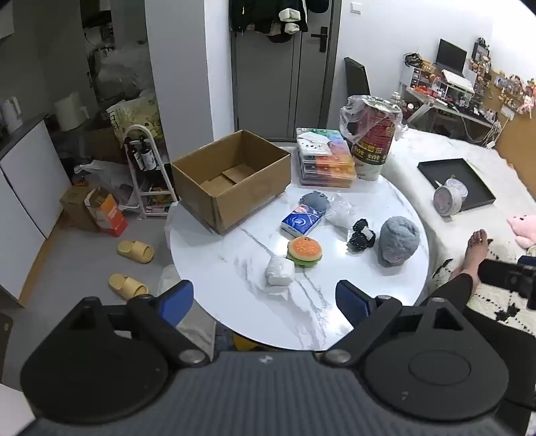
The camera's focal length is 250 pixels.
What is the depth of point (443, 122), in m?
1.713
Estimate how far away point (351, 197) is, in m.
0.569
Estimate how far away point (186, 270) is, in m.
0.424
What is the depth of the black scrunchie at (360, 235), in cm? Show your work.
True span ≈ 5.2 cm
Edge pixels: (353, 225), (367, 248)
Span in the image = √((367 - 353)² + (248 - 225)²) = 27 px
Distance from the camera = focal length · true span / span in the image = 250 · 5.2 / 27 = 48.1 cm
